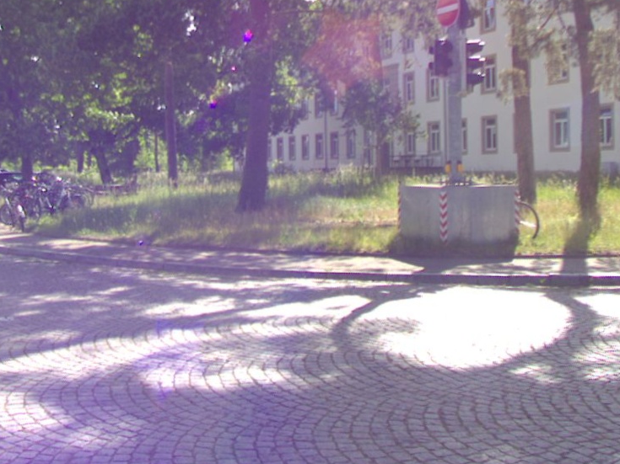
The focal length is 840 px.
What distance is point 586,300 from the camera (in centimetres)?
962

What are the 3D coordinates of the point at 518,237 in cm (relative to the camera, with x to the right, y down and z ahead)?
(325, 5, 1434)

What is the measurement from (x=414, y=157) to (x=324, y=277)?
158ft

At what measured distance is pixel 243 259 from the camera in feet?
44.5

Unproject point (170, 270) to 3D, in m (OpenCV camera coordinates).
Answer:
(-2.18, 0.60, 13.06)

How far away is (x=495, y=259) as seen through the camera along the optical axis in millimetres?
13399

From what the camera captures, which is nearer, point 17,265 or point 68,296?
point 68,296

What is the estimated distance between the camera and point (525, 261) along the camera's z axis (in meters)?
13.2

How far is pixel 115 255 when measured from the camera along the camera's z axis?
14.4 meters

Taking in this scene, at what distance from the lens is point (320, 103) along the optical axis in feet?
200

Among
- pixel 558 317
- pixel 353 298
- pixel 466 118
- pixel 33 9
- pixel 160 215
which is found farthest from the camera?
pixel 466 118

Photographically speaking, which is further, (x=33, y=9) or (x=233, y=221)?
(x=33, y=9)

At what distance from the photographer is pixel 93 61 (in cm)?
1485

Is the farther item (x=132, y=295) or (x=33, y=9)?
(x=33, y=9)

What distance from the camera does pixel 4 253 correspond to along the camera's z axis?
1565 centimetres

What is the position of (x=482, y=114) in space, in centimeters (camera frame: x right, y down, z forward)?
(1009, -688, 5262)

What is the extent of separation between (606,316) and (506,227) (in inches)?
229

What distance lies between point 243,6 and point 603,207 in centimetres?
949

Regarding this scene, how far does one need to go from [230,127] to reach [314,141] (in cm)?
2086

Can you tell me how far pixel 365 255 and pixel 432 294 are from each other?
361cm

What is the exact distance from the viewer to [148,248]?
15.2 metres

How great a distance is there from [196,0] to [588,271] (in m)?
8.64

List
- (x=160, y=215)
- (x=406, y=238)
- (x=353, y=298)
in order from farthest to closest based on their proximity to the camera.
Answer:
(x=160, y=215), (x=406, y=238), (x=353, y=298)
